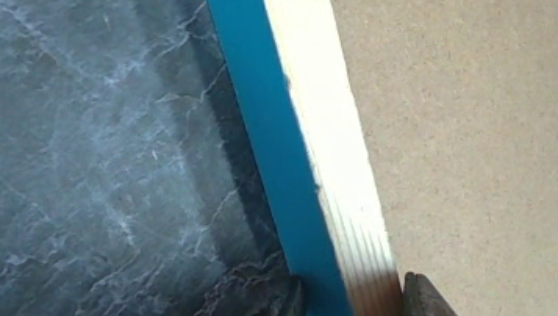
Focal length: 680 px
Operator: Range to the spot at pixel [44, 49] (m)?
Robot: Around 0.123 m.
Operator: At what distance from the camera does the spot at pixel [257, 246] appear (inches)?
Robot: Around 5.8 in.
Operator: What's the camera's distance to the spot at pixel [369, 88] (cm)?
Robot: Around 15.0 cm.
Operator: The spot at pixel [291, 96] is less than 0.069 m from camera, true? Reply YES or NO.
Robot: NO.
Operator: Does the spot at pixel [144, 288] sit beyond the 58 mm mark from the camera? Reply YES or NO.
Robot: YES.
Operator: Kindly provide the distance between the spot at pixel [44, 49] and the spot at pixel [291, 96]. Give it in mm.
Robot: Around 44 mm.
